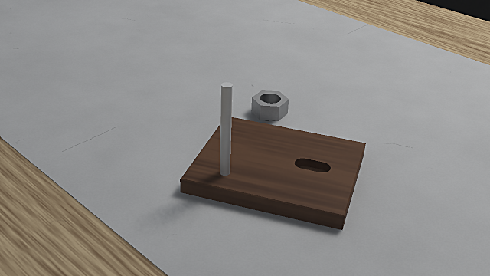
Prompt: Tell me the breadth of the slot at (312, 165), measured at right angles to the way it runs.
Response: 10 millimeters

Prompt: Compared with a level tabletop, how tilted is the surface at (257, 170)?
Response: 0°

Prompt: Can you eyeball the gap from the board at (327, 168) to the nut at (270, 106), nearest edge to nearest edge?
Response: 15 millimeters

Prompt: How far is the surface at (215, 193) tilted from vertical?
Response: 0°

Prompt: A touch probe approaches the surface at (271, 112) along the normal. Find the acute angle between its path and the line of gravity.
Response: 90°

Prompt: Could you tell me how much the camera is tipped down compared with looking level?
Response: 32°

